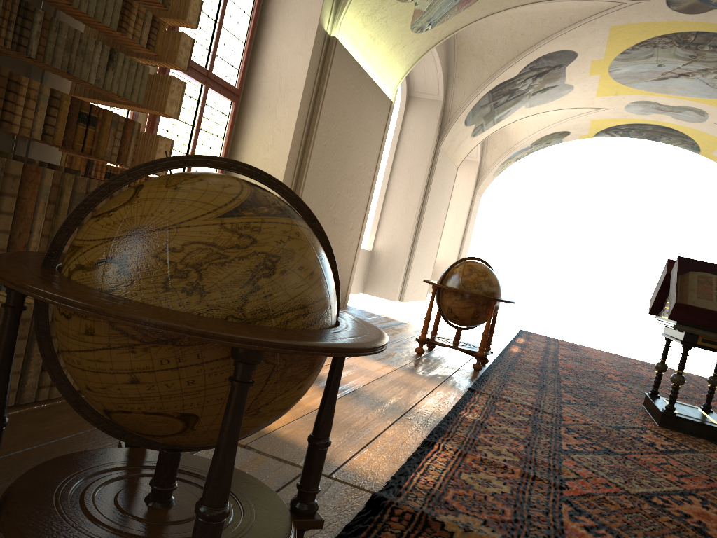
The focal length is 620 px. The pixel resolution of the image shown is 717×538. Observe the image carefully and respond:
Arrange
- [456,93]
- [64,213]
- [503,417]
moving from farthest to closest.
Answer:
[456,93] > [503,417] > [64,213]

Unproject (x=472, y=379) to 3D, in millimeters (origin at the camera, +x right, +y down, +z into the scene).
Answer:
(1362, 1165, 7388)

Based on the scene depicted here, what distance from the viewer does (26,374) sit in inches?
128

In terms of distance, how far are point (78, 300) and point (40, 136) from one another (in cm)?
238

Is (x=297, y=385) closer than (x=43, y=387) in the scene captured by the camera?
Yes

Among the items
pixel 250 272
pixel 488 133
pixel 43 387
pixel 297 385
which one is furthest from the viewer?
pixel 488 133

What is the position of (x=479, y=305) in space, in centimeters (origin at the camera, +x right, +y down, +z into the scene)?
(158, 32, 807)

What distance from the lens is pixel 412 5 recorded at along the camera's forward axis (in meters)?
9.97

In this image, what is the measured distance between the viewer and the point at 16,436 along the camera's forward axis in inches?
116

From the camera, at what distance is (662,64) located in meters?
15.9

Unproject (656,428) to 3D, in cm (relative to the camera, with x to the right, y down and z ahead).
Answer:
(330, 163, 687)

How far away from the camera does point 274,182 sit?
84.2 inches

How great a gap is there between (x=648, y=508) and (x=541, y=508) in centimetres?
94

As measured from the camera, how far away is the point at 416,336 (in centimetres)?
1010

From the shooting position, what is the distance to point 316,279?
1.91 metres

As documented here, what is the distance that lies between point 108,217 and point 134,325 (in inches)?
19.1

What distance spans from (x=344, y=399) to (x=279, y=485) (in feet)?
6.45

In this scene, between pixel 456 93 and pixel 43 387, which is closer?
pixel 43 387

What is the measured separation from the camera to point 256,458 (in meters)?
3.39

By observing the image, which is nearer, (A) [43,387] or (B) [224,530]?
(B) [224,530]

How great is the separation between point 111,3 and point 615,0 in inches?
463

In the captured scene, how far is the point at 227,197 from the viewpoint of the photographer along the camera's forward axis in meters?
1.84

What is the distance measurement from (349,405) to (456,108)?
12.4 m
